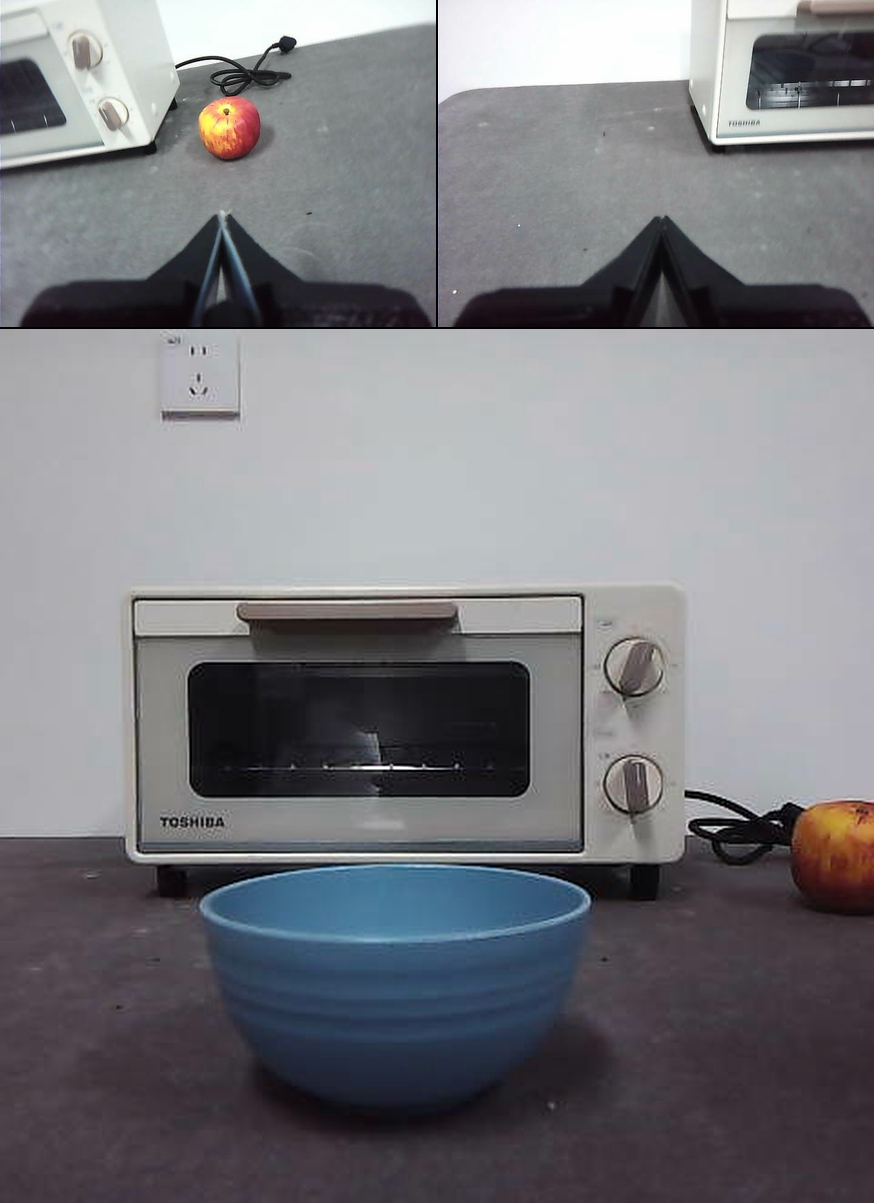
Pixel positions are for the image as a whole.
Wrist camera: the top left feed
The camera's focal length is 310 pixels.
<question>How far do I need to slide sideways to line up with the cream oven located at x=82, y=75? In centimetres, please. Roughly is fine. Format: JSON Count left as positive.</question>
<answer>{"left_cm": 16}</answer>
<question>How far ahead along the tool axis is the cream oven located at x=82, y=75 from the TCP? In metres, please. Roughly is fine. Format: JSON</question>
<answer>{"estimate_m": 0.25}</answer>
